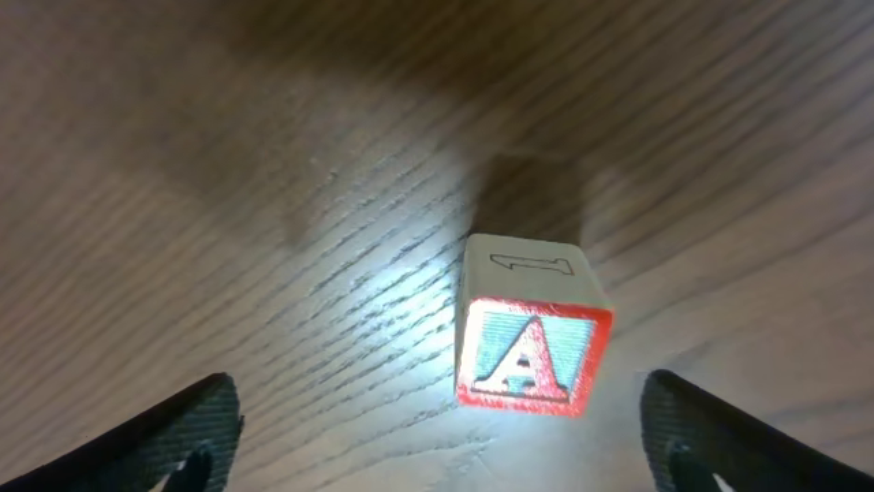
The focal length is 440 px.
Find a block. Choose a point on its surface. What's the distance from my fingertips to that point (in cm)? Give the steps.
Where the fingertips would meet: at (432, 407), depth ≈ 9.5 cm
Block: at (536, 312), depth ≈ 8.8 cm
Ahead = object depth − fingertip depth = 8.8 − 9.5 = -0.7 cm
Right of the fingertips ≈ 2.1 cm
Down from the fingertips ≈ -2.1 cm
Distance = √(ahead² + right² + down²) = √((-0.7)² + 2.1² + (-2.1)²) = 3.1 cm
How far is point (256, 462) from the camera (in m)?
0.155
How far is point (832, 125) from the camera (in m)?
0.097
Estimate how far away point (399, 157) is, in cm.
10.5
